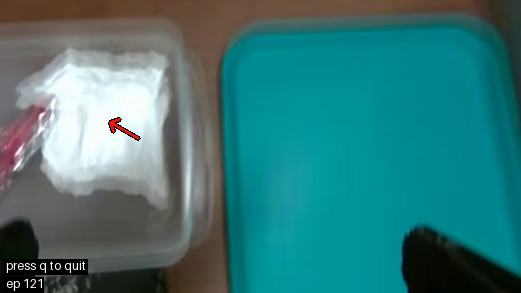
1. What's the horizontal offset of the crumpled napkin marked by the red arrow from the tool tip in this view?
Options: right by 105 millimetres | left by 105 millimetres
left by 105 millimetres
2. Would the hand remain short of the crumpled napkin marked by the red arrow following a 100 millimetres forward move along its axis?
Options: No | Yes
Yes
